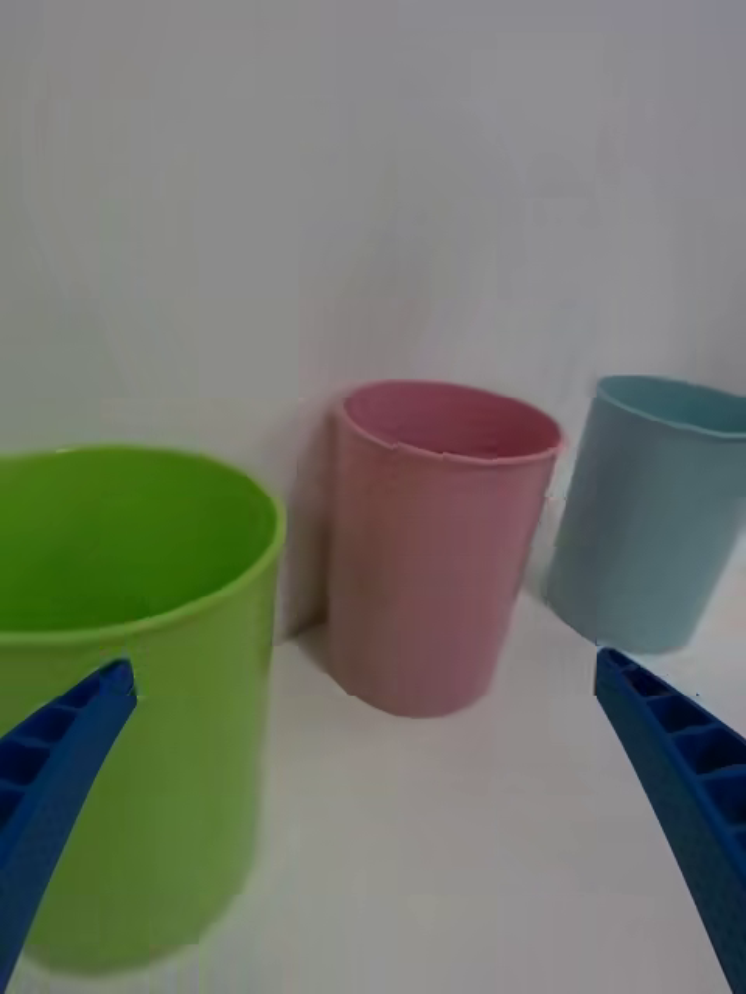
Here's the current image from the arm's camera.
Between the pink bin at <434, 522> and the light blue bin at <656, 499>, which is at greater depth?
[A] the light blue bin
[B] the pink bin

A

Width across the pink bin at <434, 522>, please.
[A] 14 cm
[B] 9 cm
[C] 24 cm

A

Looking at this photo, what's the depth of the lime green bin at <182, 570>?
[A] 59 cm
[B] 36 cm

B

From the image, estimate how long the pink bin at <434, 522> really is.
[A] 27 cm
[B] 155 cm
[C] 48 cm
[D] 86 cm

A

